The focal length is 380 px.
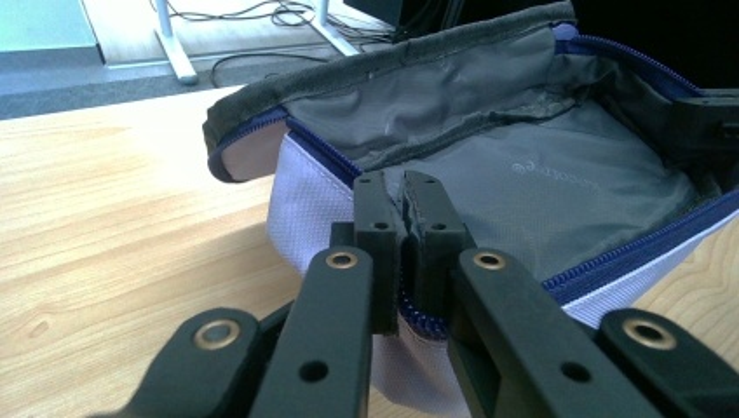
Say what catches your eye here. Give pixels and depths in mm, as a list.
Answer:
- pouch (539, 183): 180 mm

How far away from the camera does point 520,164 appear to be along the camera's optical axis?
0.617ft

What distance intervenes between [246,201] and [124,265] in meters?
0.090

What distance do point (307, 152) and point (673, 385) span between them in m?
0.120

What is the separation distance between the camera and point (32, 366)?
0.190 meters

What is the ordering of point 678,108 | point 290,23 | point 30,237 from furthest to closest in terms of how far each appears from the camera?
point 290,23 > point 30,237 > point 678,108

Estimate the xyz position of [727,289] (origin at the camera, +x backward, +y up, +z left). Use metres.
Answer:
(-0.317, -0.069, -0.304)

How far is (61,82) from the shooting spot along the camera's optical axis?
4.186 ft

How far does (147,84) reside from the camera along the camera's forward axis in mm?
1356

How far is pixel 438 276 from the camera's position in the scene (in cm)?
8.3

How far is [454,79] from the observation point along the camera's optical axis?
0.682ft

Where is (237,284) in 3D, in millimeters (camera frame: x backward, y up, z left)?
(-240, -49, 83)

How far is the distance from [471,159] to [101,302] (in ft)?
0.732

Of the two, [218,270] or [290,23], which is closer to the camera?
[218,270]

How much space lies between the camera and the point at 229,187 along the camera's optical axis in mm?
294

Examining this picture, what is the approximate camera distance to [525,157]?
0.193 metres

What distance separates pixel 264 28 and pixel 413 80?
6.168ft

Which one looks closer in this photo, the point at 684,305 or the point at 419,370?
the point at 419,370
